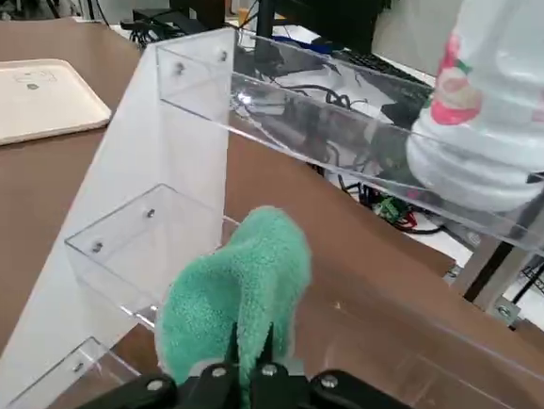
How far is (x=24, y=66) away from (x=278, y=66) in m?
0.658

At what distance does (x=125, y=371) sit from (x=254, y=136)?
0.202 m

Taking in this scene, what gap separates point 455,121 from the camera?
155 mm

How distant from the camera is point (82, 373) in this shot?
262 millimetres

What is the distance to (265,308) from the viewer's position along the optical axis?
5.36 inches

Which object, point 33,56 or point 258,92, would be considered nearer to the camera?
point 258,92

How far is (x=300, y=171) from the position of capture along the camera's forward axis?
1.715 feet

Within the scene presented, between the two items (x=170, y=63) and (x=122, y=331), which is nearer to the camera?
(x=170, y=63)

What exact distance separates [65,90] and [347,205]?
1.701 ft

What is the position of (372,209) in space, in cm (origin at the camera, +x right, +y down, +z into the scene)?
(13.3, 0.7, 48.1)

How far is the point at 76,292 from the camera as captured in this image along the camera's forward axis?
0.227m

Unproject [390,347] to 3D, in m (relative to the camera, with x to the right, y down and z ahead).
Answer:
(0.104, 0.126, 0.316)

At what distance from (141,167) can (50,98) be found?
19.13 inches

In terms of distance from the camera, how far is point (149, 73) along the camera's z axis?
209mm

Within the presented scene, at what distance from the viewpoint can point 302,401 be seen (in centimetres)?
8.8

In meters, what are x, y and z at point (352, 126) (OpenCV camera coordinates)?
(0.037, -0.036, 0.169)

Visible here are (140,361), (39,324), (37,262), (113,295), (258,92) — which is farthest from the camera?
(37,262)

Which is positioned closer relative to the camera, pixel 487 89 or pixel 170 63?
pixel 487 89

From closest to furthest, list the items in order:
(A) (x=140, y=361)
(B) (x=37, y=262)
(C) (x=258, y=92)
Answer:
1. (C) (x=258, y=92)
2. (A) (x=140, y=361)
3. (B) (x=37, y=262)

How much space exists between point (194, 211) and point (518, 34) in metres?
0.245

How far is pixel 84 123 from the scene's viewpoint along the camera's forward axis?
0.532 m

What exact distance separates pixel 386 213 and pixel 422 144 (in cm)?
31.3

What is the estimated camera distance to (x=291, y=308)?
14.8 centimetres
